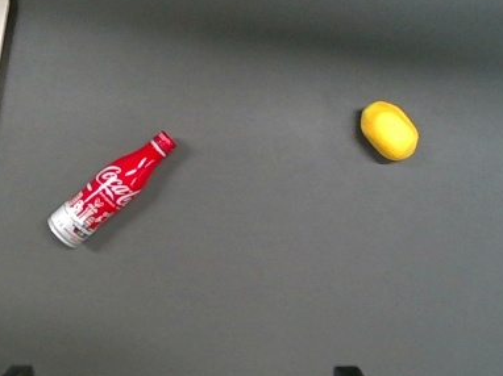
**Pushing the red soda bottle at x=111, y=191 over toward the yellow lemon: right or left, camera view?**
Right

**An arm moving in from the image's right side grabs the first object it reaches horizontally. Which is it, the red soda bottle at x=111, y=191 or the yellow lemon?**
The yellow lemon

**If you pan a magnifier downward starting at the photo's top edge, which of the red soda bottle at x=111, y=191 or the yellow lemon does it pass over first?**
The yellow lemon

